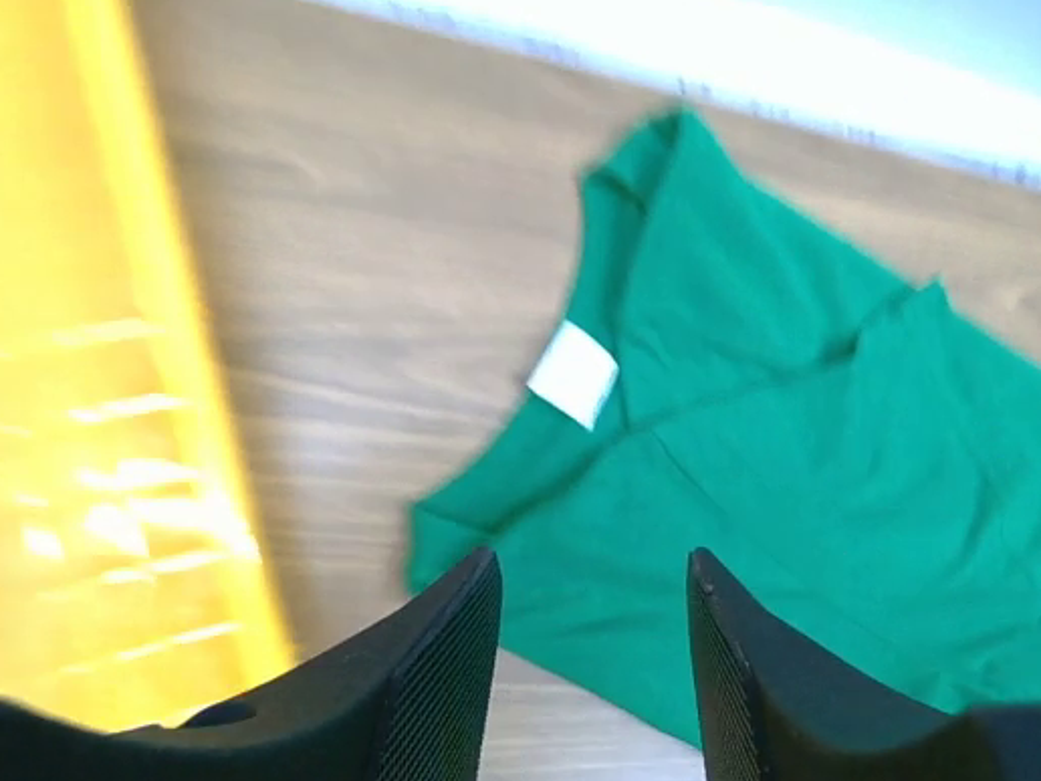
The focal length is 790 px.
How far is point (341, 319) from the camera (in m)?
0.299
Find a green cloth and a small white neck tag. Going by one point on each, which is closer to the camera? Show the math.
Green cloth: at (951, 519), depth ≈ 36.8 cm
Small white neck tag: at (573, 376), depth ≈ 32.2 cm
Compare the depths: 32.2 < 36.8
Closer to the camera: small white neck tag
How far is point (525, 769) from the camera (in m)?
0.314
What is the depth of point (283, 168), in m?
0.295
